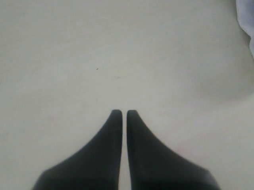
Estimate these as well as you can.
Now find how far pixel column 205, row 28 is from the shirt near column 248, row 19. Roughly is fine. Write numbers in words.
Six centimetres.
Find the distance between the shirt near column 248, row 19 and the camera. Roughly is fine. Write numbers in words.
Twenty-seven centimetres.
Does the gap between the lens and pixel column 53, row 68 exceed 12 centimetres?
Yep.
Checking: how far is pixel column 37, row 65 from pixel column 62, row 32? Roughly is fine. Write numbers in words.
Five centimetres.
Checking: how far is pixel column 165, row 101 from my camera right now? Roughly is fine. Write numbers in words.
Twenty-four centimetres.
Can you measure pixel column 165, row 101 to pixel column 53, row 68? Roughly is fine. Write numbers in words.
Fourteen centimetres.
What's the distance from my viewpoint to pixel column 239, row 66? Roughly is fine. Write numbers in words.
Twenty-six centimetres.
